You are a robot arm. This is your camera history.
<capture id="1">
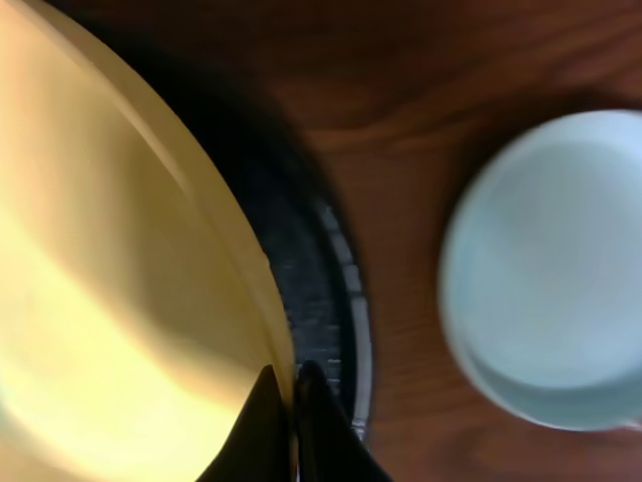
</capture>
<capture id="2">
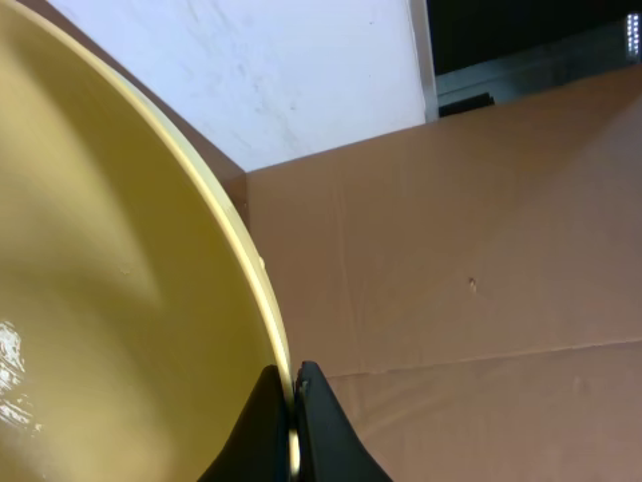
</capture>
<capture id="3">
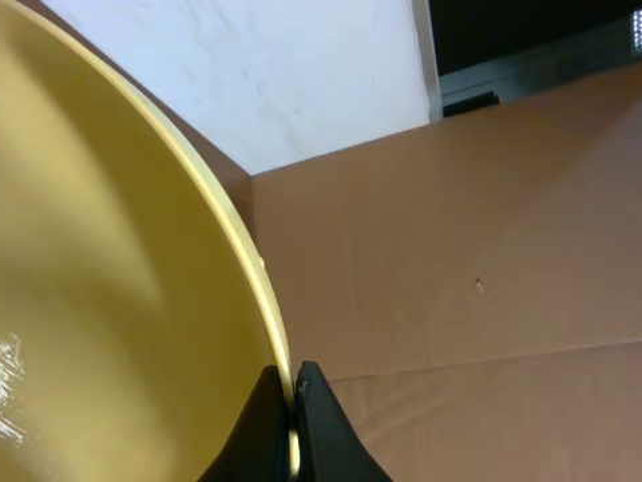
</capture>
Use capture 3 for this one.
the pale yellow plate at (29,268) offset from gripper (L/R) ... 7.9 cm left
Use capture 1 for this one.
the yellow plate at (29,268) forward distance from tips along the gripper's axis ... 4.5 cm
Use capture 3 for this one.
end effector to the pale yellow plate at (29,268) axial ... 4.8 cm
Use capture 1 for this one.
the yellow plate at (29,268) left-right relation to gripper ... left
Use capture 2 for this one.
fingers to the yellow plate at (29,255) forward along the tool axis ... 4.8 cm
